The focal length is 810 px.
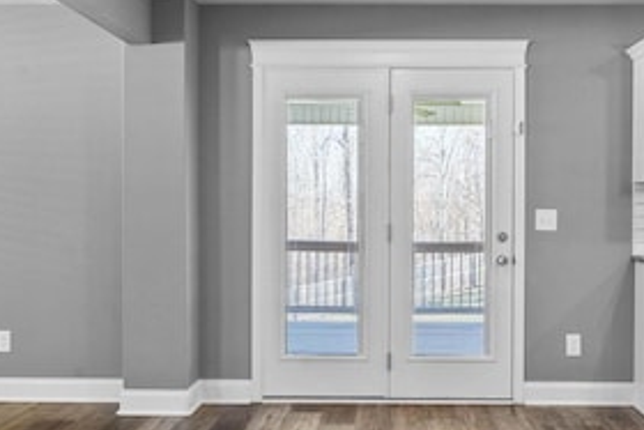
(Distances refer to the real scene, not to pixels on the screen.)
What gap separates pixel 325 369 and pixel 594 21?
8.75 ft

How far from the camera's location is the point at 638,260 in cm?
471

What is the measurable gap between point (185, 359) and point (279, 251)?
0.83 m

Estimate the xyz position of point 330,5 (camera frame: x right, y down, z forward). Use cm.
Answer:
(6, -127, 495)

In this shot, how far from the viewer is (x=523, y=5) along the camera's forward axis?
485 centimetres

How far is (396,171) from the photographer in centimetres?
486

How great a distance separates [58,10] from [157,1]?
0.82 meters

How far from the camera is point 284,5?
4.98 metres

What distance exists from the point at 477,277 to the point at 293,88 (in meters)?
1.59

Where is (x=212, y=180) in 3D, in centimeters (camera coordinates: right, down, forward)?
(-65, -21, 501)

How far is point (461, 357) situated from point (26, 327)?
268 cm

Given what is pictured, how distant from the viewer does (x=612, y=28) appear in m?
4.81

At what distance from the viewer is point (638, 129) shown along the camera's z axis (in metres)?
4.67

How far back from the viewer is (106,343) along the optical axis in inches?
203

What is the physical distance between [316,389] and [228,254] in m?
0.98

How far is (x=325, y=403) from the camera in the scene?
492cm

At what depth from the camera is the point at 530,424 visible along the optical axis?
4409mm

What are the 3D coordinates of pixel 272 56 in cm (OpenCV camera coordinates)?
(-29, -96, 494)
